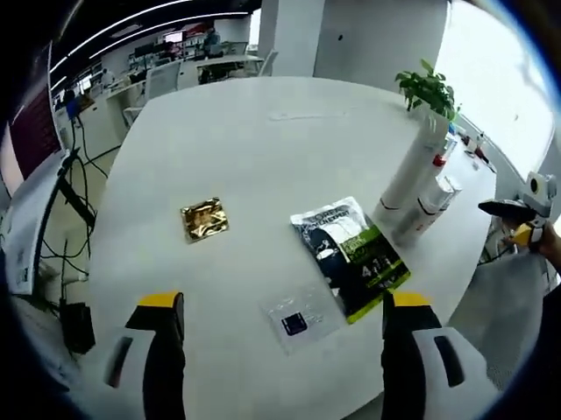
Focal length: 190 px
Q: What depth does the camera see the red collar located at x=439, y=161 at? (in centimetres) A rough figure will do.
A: Roughly 18 centimetres.
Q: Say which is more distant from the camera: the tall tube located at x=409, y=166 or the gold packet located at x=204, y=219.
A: The gold packet.
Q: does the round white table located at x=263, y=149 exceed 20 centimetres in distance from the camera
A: Yep.
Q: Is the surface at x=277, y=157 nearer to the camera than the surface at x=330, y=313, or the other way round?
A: The surface at x=330, y=313.
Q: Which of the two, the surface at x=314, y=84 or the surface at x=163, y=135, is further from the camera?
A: The surface at x=314, y=84.
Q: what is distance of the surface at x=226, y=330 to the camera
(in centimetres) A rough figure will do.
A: Roughly 16 centimetres.
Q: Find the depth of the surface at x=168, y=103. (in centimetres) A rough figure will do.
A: Roughly 56 centimetres.
